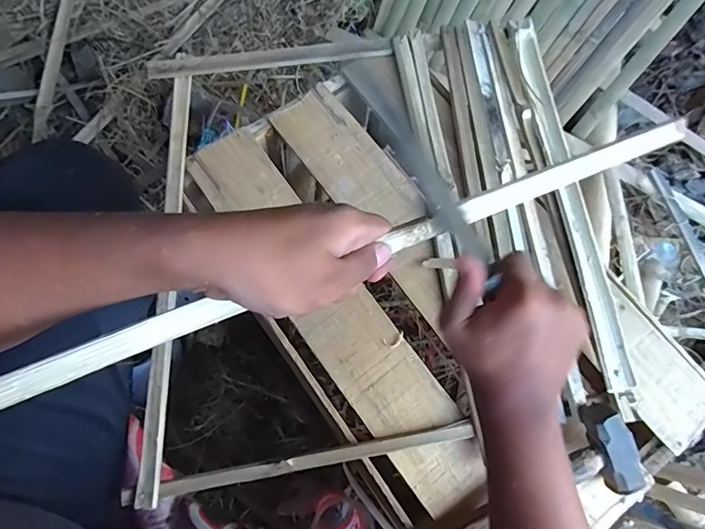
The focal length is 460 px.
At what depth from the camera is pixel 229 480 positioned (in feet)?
1.46

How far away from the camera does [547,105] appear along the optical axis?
0.60 meters

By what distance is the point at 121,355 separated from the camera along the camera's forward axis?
0.28 m

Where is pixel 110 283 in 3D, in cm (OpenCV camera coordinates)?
(-14.3, 1.1, 26.8)

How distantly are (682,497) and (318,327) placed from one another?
661 millimetres

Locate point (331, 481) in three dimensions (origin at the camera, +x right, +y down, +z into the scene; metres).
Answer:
(-0.036, 0.361, 0.774)

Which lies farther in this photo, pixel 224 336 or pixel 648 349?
pixel 224 336

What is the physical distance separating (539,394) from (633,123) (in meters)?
0.83

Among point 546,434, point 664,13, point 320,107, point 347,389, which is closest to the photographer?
point 546,434

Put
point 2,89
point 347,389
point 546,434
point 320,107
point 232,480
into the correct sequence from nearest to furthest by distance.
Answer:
point 546,434 < point 232,480 < point 347,389 < point 320,107 < point 2,89

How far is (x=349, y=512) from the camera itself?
0.77 metres

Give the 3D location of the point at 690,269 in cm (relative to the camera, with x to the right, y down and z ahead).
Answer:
(64.2, 1.0, 92.0)

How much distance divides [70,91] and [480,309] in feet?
3.16

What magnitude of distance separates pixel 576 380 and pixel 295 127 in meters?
0.43

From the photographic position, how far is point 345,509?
2.530 ft

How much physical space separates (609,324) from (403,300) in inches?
16.20

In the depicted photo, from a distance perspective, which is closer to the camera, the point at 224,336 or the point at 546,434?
the point at 546,434

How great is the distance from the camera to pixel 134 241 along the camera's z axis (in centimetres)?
24.9

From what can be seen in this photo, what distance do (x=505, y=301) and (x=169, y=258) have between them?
0.729 ft

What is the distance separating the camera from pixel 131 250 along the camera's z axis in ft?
0.82

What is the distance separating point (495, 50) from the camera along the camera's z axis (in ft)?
2.08

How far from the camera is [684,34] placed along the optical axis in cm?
102.9

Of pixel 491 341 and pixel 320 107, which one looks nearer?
pixel 491 341
